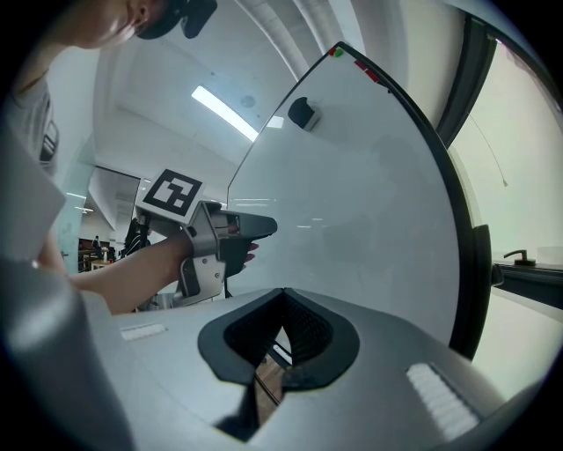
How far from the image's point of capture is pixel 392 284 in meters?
0.142

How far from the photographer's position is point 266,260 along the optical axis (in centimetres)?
43.2

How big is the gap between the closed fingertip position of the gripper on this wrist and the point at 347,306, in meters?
0.059

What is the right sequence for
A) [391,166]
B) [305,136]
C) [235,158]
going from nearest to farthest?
1. [391,166]
2. [305,136]
3. [235,158]

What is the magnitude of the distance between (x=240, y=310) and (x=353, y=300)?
7.85 inches

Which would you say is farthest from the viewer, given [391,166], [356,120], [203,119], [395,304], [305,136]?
[203,119]

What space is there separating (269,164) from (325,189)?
0.290 m

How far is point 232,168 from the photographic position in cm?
323.4

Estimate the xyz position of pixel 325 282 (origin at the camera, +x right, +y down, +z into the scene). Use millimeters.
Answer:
(83, 113, 236)

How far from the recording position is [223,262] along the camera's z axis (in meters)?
0.152

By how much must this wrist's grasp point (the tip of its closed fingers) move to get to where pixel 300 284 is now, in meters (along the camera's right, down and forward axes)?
(0.048, 0.088, 0.185)

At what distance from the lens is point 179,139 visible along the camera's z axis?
209.0 cm

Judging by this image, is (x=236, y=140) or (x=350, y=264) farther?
(x=236, y=140)

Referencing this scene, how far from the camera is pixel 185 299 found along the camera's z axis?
0.387 feet

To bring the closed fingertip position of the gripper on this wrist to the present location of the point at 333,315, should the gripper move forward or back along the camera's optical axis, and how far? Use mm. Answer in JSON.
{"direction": "back", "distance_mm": 44}

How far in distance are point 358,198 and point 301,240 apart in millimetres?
155

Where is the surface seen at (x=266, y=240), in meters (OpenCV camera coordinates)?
(-0.055, 0.059, 0.441)

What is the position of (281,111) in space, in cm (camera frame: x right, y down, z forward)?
(-0.6, -43.5, 42.9)

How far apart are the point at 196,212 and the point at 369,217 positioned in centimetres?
23.0

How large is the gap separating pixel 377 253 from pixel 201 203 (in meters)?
0.239

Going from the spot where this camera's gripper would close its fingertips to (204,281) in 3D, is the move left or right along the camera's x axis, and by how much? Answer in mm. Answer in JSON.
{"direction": "left", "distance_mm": 81}

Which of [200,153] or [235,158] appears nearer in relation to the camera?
[200,153]

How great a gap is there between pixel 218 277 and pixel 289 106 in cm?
54.5

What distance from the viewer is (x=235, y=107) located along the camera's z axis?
142.4cm

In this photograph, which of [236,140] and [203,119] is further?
[236,140]

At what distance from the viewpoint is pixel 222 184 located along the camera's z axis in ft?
9.966

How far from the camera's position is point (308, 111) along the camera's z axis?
262 millimetres
